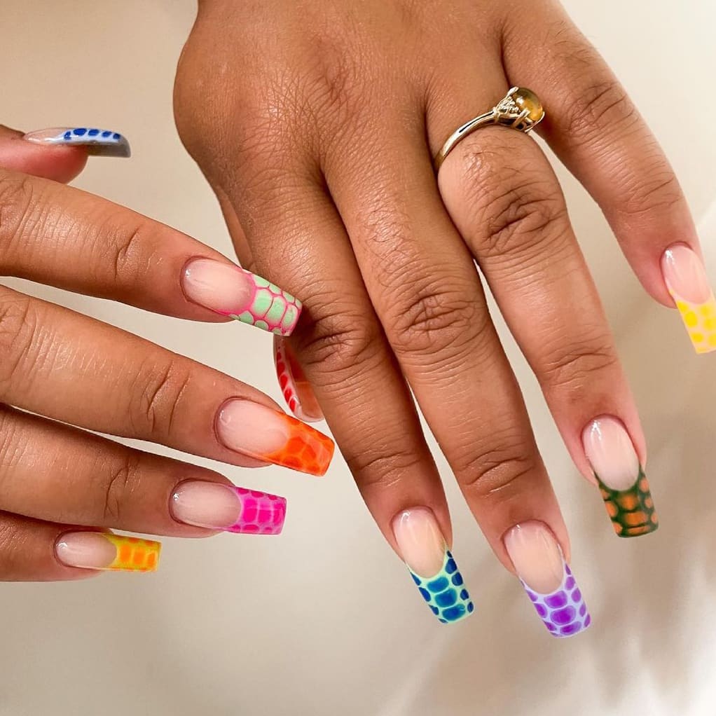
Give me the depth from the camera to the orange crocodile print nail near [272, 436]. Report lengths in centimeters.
20.1 centimeters or so.
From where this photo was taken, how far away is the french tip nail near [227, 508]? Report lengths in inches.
Close to 8.2 inches.
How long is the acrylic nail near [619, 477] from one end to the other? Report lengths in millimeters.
I'd say 22 millimeters.
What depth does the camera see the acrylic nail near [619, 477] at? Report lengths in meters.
It's about 0.207 meters away.
